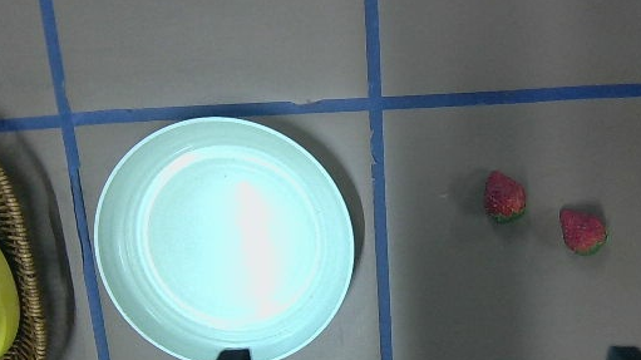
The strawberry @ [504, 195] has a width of 2.9 centimetres.
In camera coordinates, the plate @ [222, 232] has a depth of 46.0 centimetres.
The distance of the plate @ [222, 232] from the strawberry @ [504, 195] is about 21.9 centimetres.
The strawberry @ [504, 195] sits 43.1 centimetres from the camera.
